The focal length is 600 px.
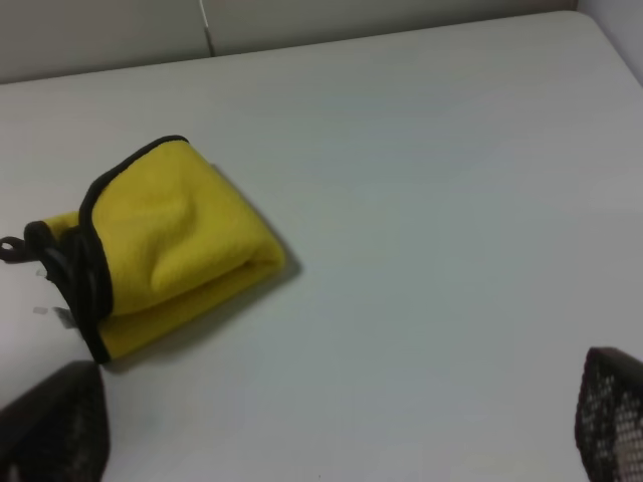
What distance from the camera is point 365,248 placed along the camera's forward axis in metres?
0.460

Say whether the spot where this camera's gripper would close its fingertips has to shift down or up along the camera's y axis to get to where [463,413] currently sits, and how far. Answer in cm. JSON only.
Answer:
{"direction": "down", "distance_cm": 7.2}

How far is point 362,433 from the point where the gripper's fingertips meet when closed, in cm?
26.3

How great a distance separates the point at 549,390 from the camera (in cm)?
37.4

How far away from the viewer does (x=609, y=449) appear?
109 mm

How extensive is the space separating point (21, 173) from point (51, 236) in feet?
0.524

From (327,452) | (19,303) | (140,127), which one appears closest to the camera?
(327,452)

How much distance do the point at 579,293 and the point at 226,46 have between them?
425 millimetres

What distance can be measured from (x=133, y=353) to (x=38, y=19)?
36.6 centimetres

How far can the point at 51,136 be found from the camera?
0.578 m

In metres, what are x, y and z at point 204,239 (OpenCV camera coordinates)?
(-0.079, -0.003, 0.419)

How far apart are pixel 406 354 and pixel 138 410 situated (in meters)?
0.177

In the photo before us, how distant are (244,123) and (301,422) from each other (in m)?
0.301

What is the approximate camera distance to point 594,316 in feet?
1.324

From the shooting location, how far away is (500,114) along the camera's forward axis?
0.542 m

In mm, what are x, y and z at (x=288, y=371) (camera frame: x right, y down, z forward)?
(-20, 84, 400)

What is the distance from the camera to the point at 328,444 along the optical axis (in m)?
0.366

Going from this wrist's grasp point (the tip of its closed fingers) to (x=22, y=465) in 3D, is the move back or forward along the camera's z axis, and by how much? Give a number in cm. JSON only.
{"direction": "back", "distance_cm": 3.2}

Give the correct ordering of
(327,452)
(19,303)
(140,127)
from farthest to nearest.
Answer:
(140,127), (19,303), (327,452)

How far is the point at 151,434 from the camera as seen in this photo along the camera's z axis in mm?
382

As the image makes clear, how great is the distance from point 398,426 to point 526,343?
10.2cm

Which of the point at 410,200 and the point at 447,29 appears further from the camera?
the point at 447,29

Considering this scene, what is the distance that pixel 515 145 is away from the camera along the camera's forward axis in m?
0.516

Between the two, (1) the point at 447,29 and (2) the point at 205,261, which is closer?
(2) the point at 205,261

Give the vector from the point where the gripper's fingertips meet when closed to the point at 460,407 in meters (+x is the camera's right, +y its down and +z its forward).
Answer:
(0.082, 0.069, 0.253)

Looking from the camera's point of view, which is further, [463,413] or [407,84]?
[407,84]

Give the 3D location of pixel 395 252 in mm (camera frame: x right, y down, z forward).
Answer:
(57, 6, 454)
